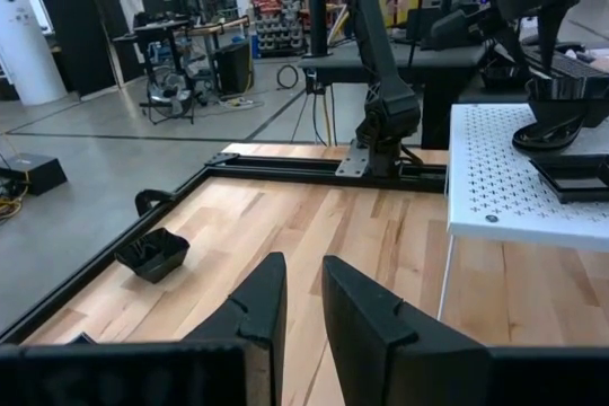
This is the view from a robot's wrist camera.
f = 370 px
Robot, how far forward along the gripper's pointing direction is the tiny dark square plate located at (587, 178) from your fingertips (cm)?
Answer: 20.2
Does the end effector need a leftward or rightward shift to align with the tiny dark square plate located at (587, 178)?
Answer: right
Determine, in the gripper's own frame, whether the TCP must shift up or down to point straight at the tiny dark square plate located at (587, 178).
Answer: down
